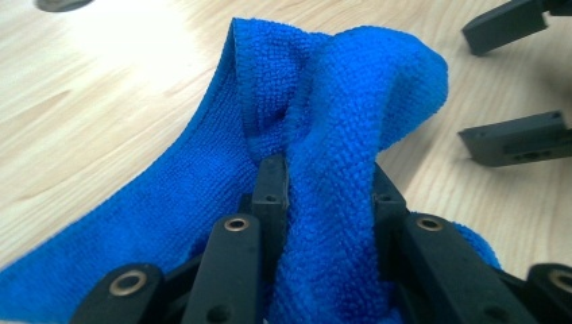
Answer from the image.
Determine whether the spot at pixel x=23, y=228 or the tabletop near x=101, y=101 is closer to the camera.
spot at pixel x=23, y=228
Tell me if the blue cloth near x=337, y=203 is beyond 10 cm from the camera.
no
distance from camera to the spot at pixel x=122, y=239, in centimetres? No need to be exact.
11
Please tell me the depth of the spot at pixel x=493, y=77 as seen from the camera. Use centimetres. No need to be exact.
19
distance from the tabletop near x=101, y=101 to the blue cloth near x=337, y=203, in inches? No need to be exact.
7
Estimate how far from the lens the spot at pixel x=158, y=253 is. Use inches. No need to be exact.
4
